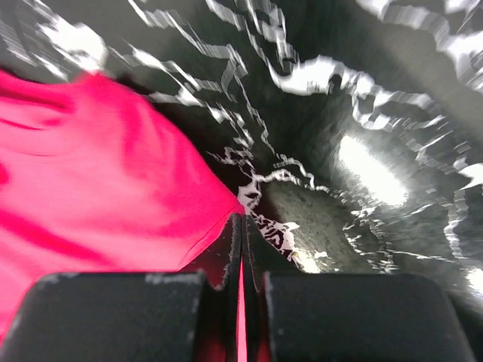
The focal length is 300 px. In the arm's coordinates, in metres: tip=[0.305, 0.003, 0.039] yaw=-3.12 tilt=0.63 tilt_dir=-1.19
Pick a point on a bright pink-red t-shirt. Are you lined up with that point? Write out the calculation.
Bright pink-red t-shirt: at (108, 190)
Going straight down, the gripper lands at: (256, 199)
Error right in the picture ≈ -0.094 m
Error up in the picture ≈ 0.004 m
Picture right, in the arm's axes = (cos(yaw), sin(yaw)) = (cos(-3.12), sin(-3.12)) = (-1.000, -0.022)
Picture up, in the arm's axes = (-sin(yaw), cos(yaw)) = (0.022, -1.000)
Move = error right · picture right + error up · picture up = -0.094 · (-1.000, -0.022) + 0.004 · (0.022, -1.000) = (0.094, -0.002) m
New position = tip + move = (0.305, 0.003) + (0.094, -0.002) = (0.399, 0.001) m
Length of the move = √(0.094² + (-0.002)²) = 0.094 m
Lined up (within 0.02 m)? 0.094 ≥ 0.02, so no
